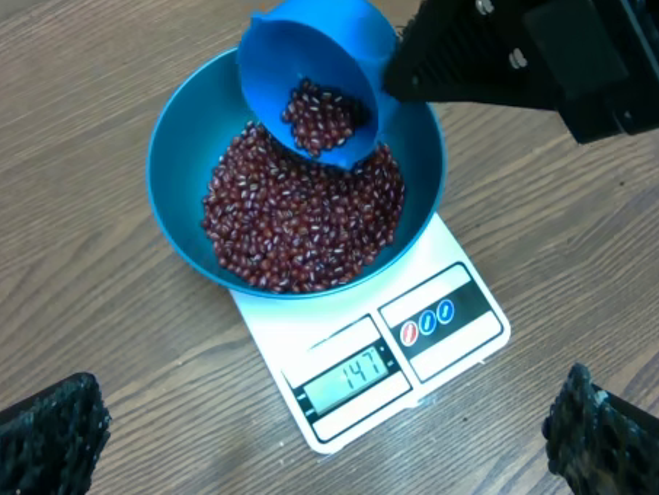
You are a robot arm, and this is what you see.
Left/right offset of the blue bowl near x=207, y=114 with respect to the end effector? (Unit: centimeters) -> Left by 8.3 centimeters.
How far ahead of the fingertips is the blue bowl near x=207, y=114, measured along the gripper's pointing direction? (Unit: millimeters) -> 236 millimeters.
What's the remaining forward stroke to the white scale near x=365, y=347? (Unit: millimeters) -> 173 millimeters.
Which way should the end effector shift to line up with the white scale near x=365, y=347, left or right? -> Right.
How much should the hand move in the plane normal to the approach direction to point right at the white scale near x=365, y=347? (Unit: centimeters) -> Right by 1.9 centimeters and down by 12.9 centimeters.
